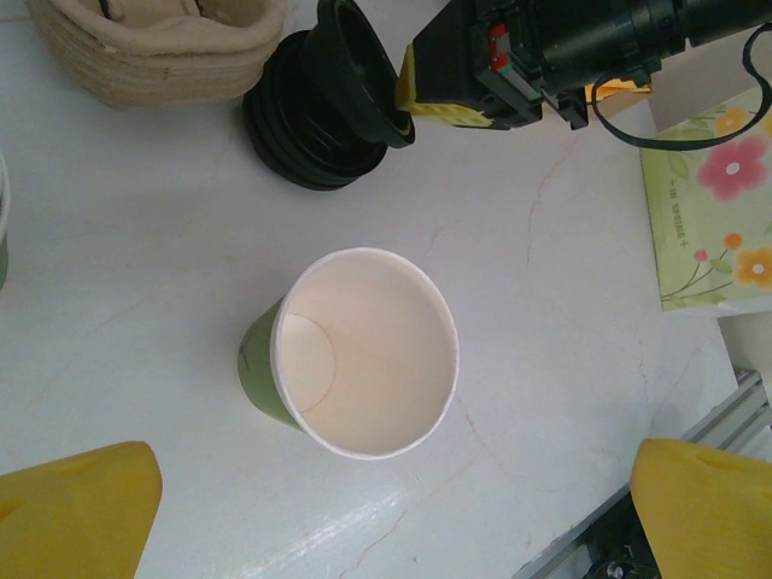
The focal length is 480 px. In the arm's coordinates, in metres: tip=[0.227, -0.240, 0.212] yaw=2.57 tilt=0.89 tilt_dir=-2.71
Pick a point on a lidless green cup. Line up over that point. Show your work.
Lidless green cup: at (363, 355)
Going straight down, the gripper lands at: (193, 436)
Error right in the picture ≈ 0.083 m
Error up in the picture ≈ 0.044 m
Picture right, in the arm's axes = (cos(yaw), sin(yaw)) = (cos(2.57), sin(2.57)) = (-0.841, 0.541)
Picture up, in the arm's axes = (-sin(yaw), cos(yaw)) = (-0.541, -0.841)
Move = error right * picture right + error up * picture up = 0.083 * (-0.841, 0.541) + 0.044 * (-0.541, -0.841) = (-0.094, 0.008) m
New position = tip + move = (0.227, -0.240) + (-0.094, 0.008) = (0.133, -0.232) m
Length of the move = sqrt((-0.094)^2 + 0.008^2) = 0.094 m
Lined up to begin with (within 0.02 m)? 0.094 >= 0.02, so no
